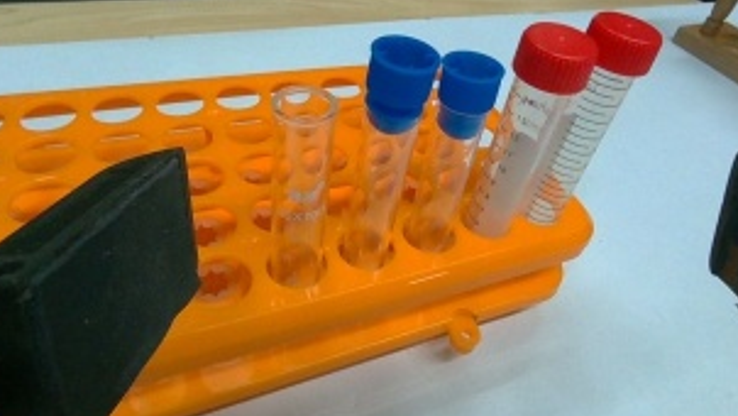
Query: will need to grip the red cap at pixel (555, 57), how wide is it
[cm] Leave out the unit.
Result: 2.0
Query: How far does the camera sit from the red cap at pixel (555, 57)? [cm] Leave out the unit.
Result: 13.6
